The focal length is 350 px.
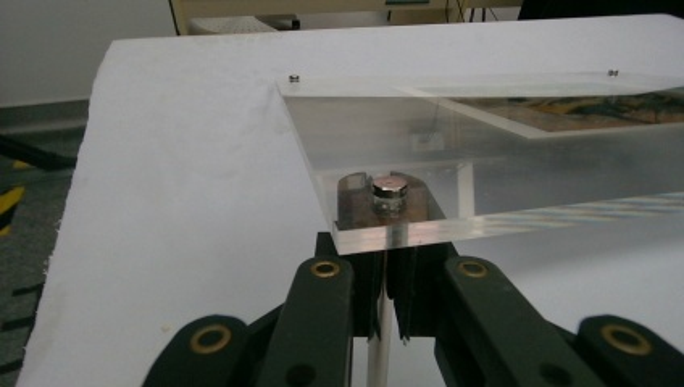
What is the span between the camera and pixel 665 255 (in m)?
0.180

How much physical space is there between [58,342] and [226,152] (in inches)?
4.91

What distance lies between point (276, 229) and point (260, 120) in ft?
0.341

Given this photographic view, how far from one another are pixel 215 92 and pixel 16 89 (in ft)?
4.046

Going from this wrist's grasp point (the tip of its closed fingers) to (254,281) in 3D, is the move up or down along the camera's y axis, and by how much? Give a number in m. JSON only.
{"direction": "down", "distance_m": 0.031}

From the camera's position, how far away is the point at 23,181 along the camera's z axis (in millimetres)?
999

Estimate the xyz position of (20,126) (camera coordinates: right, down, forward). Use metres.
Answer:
(-1.046, -0.219, 1.129)

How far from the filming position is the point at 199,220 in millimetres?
176

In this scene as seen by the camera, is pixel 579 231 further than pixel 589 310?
Yes

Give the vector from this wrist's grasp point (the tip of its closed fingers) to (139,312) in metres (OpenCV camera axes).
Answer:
(-0.091, 0.040, 0.025)

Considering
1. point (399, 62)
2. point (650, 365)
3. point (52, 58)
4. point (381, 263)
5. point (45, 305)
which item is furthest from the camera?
point (52, 58)

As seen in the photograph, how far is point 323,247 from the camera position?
0.293 feet

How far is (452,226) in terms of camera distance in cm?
8.0

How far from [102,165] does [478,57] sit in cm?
34.7

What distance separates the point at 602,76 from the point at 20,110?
156.6cm

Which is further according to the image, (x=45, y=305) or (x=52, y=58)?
(x=52, y=58)

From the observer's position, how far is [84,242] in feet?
0.527

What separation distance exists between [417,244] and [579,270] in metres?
0.139

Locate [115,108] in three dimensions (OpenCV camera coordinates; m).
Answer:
(-0.159, -0.060, 0.244)

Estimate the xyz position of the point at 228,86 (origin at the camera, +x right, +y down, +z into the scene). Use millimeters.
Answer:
(-91, -86, 279)

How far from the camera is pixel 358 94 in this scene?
0.285m

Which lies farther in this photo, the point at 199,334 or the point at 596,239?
the point at 596,239

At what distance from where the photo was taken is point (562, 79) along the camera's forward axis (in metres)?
0.336

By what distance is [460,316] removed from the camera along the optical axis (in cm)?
6.2

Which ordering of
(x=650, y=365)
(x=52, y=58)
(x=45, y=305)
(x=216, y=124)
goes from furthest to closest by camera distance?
(x=52, y=58)
(x=216, y=124)
(x=45, y=305)
(x=650, y=365)

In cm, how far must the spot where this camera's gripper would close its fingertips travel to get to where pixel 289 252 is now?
6.6

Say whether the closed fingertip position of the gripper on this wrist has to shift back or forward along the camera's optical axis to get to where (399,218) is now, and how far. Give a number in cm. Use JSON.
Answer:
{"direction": "back", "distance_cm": 3.3}
